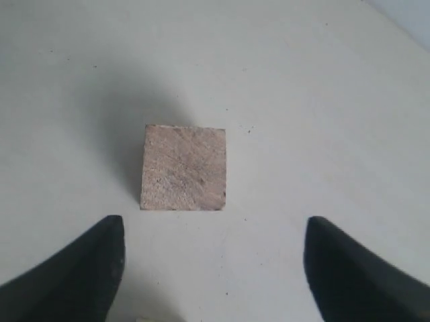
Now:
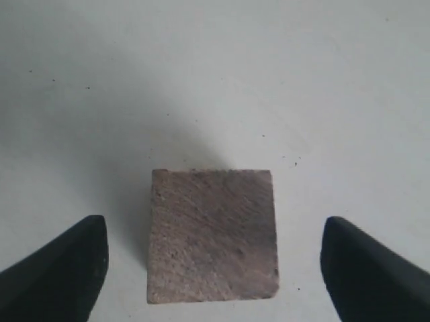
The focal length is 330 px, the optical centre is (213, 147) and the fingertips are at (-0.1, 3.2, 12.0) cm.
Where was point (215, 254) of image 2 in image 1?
[185, 181]
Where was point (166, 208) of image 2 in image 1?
[154, 150]
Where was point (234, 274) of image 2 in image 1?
[197, 194]
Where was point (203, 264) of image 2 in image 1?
[177, 187]
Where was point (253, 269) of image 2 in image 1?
[210, 191]
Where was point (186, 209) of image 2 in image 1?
[167, 152]
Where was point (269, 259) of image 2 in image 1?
[221, 185]
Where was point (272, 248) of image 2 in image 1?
[223, 179]
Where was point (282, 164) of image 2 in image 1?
[239, 130]
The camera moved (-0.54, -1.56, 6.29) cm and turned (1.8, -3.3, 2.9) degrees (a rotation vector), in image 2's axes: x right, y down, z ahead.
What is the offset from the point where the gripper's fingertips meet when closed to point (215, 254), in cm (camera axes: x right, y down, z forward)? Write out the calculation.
In image 1: (185, 181)
Lens distortion: small
Without the rotation = (185, 181) rotated by (-1.8, 3.3, -2.9) degrees = (206, 192)
Disparity in y = 192 - 254 = -62 px
Pixels from centre = 192 - 147 = 45 px
Depth = (focal length * move down - pixels from centre * move ahead) / disparity = (330 * (-1.56) - 45 * 6.29) / (-62) = (-514.8 - 283.05) / (-62) = -797.85 / (-62) = 12.9 cm
Right of the camera = (x - centre x) * depth / focal length = (215 - 213) * 12.9 / 330 = 0.1 cm
Down from the camera = (y - centre y) * depth / focal length = (254 - 147) * 12.9 / 330 = 4.2 cm
From the fingertips = (right, down, depth) - fingertips = (0.1, 4.2, 12.9) - (-0.1, 3.2, 12.0) = (0.2, 1.0, 0.9) cm
Between the fingers? maybe
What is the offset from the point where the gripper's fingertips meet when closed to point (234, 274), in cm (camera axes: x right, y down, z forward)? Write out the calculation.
In image 1: (197, 194)
Lens distortion: small
Without the rotation = (197, 194) rotated by (-1.8, 3.3, -2.9) degrees = (219, 205)
Disparity in y = 205 - 274 = -69 px
Pixels from centre = 205 - 147 = 58 px
Depth = (focal length * move down - pixels from centre * move ahead) / disparity = (330 * (-1.56) - 58 * 6.29) / (-69) = (-514.8 - 364.82) / (-69) = -879.62 / (-69) = 12.7 cm
Right of the camera = (x - centre x) * depth / focal length = (234 - 213) * 12.7 / 330 = 0.8 cm
Down from the camera = (y - centre y) * depth / focal length = (274 - 147) * 12.7 / 330 = 4.9 cm
From the fingertips = (right, down, depth) - fingertips = (0.8, 4.9, 12.7) - (-0.1, 3.2, 12.0) = (0.9, 1.7, 0.7) cm
Between the fingers? no
